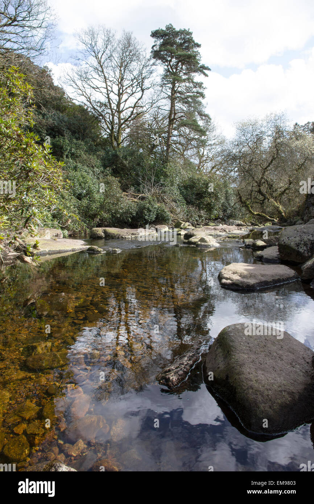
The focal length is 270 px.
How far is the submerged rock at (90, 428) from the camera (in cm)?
247.9
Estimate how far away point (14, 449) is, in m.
2.24
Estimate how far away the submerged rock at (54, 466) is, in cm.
200.2
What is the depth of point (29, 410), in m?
2.64
